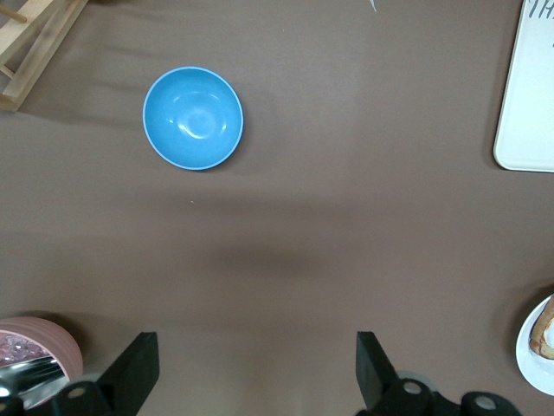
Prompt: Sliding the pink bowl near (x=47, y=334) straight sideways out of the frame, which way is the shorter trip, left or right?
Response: left

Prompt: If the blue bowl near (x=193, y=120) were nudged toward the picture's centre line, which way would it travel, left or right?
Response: right

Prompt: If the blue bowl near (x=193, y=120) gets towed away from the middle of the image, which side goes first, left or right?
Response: left

